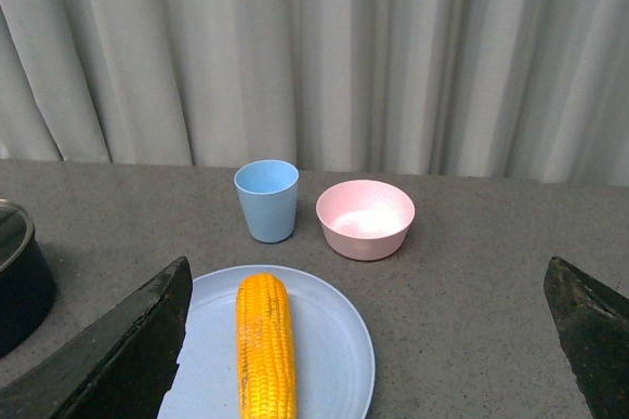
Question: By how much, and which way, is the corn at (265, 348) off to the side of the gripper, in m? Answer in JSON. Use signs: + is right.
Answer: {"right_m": -0.055}

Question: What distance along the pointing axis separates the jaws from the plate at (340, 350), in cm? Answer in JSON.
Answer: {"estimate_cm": 18.0}

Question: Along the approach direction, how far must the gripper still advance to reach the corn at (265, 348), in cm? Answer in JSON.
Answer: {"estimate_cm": 15.1}

